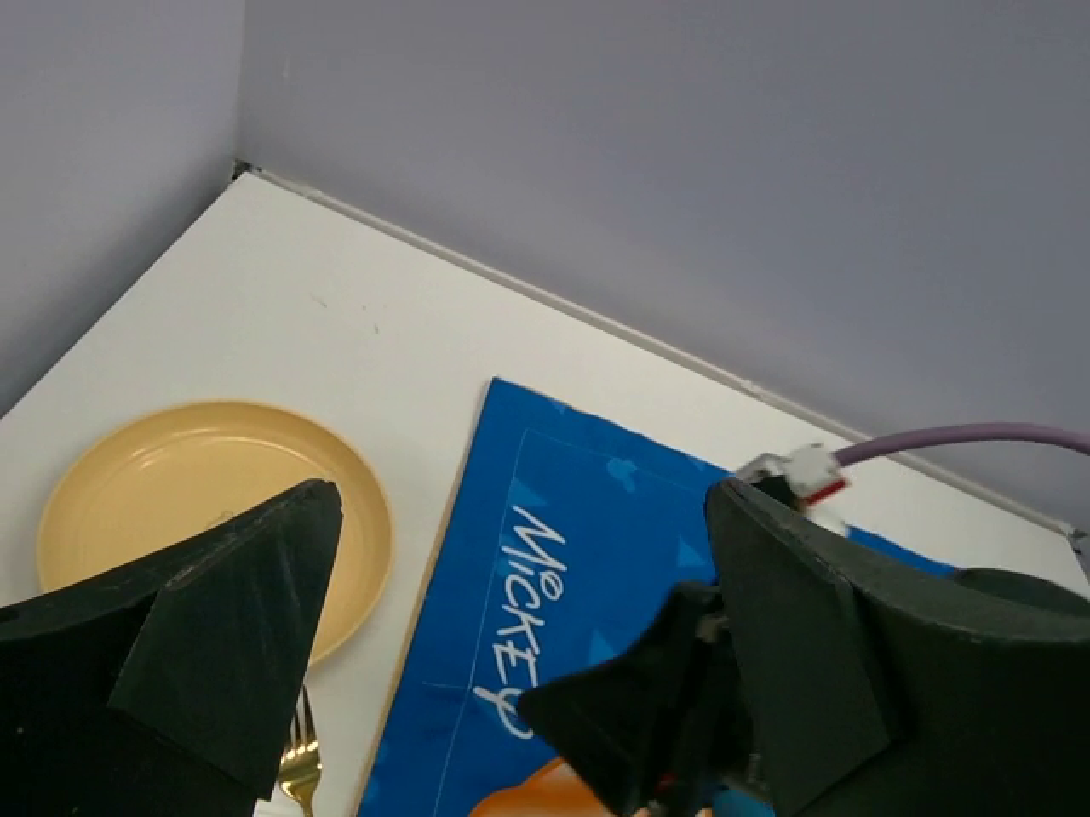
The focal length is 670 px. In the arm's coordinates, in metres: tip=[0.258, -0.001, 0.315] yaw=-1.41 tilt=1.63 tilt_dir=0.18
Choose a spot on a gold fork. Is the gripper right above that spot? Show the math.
Gold fork: pixel (300, 761)
Spot straight below the gripper: (316, 802)
Offset right in the picture ≈ -0.012 m
Offset up in the picture ≈ 0.019 m
Picture right, in the arm's axes = (cos(yaw), sin(yaw)) = (cos(-1.41), sin(-1.41)) = (0.160, -0.987)
Picture up, in the arm's axes = (-sin(yaw), cos(yaw)) = (0.987, 0.160)
Move = offset right · picture right + offset up · picture up = -0.012 · (0.160, -0.987) + 0.019 · (0.987, 0.160) = (0.017, 0.015) m
Target = tip + move = (0.258, -0.001) + (0.017, 0.015) = (0.275, 0.014) m
Length of the move = √(0.017² + 0.015²) = 0.023 m
Lined up (within 0.02 m)? 0.023 ≥ 0.02, so no
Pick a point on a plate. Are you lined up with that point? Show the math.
Plate: pixel (183, 468)
Spot straight below the gripper: (316, 802)
Offset right in the picture ≈ -0.128 m
Offset up in the picture ≈ 0.184 m
Picture right, in the arm's axes = (cos(yaw), sin(yaw)) = (cos(-1.41), sin(-1.41)) = (0.160, -0.987)
Picture up, in the arm's axes = (-sin(yaw), cos(yaw)) = (0.987, 0.160)
Move = offset right · picture right + offset up · picture up = -0.128 · (0.160, -0.987) + 0.184 · (0.987, 0.160) = (0.161, 0.156) m
Target = tip + move = (0.258, -0.001) + (0.161, 0.156) = (0.419, 0.155) m
Length of the move = √(0.161² + 0.156²) = 0.224 m
Lined up (within 0.02 m)? 0.224 ≥ 0.02, so no
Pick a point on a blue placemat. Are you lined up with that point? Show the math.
Blue placemat: pixel (576, 519)
Spot straight below the gripper: (316, 802)
Offset right in the picture ≈ 0.160 m
Offset up in the picture ≈ 0.221 m
Picture right, in the arm's axes = (cos(yaw), sin(yaw)) = (cos(-1.41), sin(-1.41)) = (0.160, -0.987)
Picture up, in the arm's axes = (-sin(yaw), cos(yaw)) = (0.987, 0.160)
Move = offset right · picture right + offset up · picture up = 0.160 · (0.160, -0.987) + 0.221 · (0.987, 0.160) = (0.244, -0.123) m
Target = tip + move = (0.258, -0.001) + (0.244, -0.123) = (0.502, -0.124) m
Length of the move = √(0.244² + (-0.123)²) = 0.273 m
Lined up (within 0.02 m)? 0.273 ≥ 0.02, so no
